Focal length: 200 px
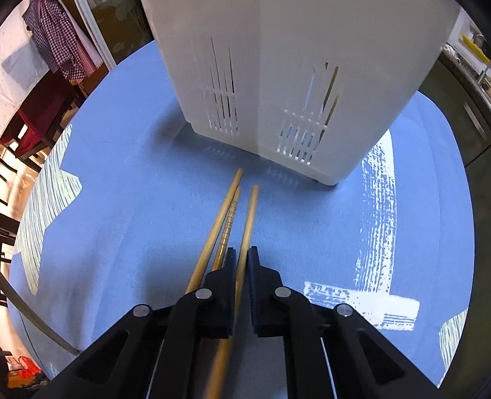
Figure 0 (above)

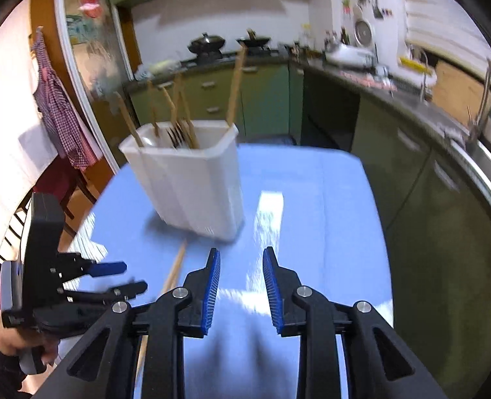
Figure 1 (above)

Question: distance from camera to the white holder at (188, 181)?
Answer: 0.208 metres

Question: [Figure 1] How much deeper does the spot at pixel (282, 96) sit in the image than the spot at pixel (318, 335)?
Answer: 1.435 metres

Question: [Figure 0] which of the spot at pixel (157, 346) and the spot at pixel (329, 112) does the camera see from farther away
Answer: The spot at pixel (329, 112)

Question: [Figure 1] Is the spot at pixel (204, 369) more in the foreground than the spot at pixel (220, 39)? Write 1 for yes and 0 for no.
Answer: 1

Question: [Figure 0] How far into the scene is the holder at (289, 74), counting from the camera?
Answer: 0.074 metres

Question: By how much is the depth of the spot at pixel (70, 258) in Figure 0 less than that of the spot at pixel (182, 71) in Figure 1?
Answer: 1.082 metres

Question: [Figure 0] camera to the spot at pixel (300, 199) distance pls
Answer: 0.142 metres

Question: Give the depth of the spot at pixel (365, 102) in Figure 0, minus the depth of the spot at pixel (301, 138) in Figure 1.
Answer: -1.437 metres

